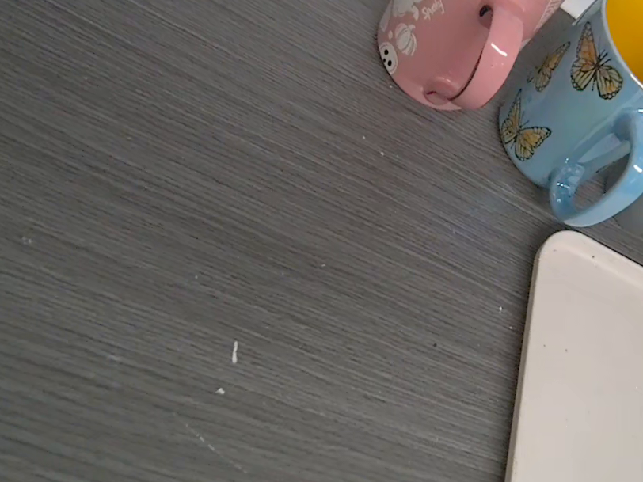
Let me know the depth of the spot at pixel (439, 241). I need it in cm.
~32.6 cm

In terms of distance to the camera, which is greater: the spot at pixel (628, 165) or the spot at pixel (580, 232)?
the spot at pixel (580, 232)

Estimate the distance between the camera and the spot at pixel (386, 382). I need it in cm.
~28.6 cm

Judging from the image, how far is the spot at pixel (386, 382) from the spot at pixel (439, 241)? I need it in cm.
~9.1 cm

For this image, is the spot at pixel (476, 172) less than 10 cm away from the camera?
nope

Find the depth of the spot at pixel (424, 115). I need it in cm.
~35.7 cm

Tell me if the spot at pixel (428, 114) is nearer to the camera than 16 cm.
nope

